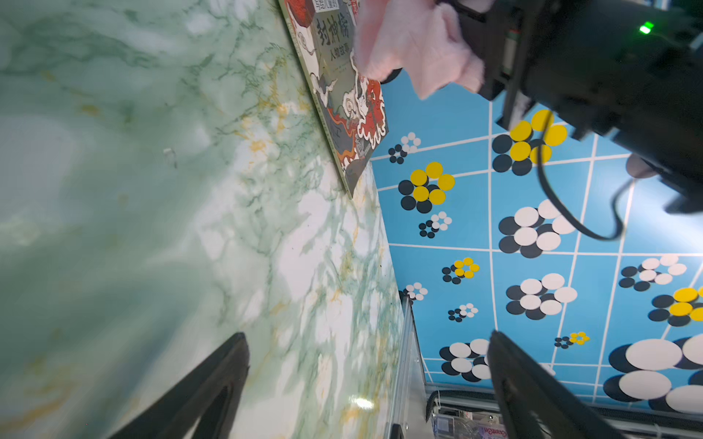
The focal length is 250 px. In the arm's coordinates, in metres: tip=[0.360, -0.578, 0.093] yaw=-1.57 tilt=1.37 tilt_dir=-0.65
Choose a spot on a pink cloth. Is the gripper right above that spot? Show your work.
Pink cloth: pixel (415, 46)
Where the gripper would land: (230, 342)
Error right in the picture ≈ 0.016 m
Error up in the picture ≈ 0.172 m
Picture right, in the arm's axes = (cos(yaw), sin(yaw)) = (cos(-1.57), sin(-1.57)) = (0.001, -1.000)
Picture up, in the arm's axes = (-sin(yaw), cos(yaw)) = (1.000, 0.001)
Move = error right × picture right + error up × picture up = 0.016 × (0.001, -1.000) + 0.172 × (1.000, 0.001) = (0.172, -0.016) m
Goal = tip + move = (0.360, -0.578) + (0.172, -0.016) = (0.532, -0.594) m
Distance to move = √(0.172² + (-0.016)²) = 0.173 m
Lined up (within 0.02 m)? 0.173 ≥ 0.02, so no
